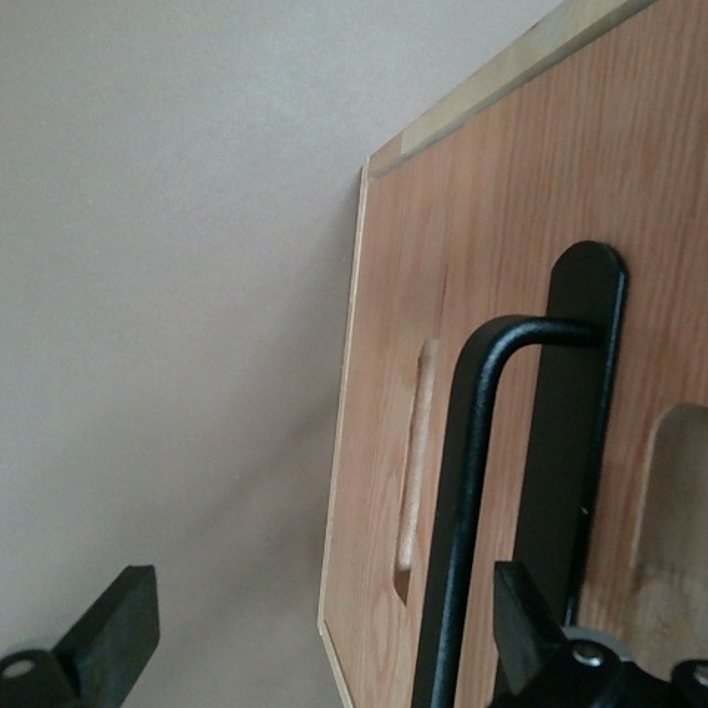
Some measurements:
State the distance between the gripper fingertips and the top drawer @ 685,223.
12.3 centimetres
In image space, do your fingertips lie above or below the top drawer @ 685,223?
below
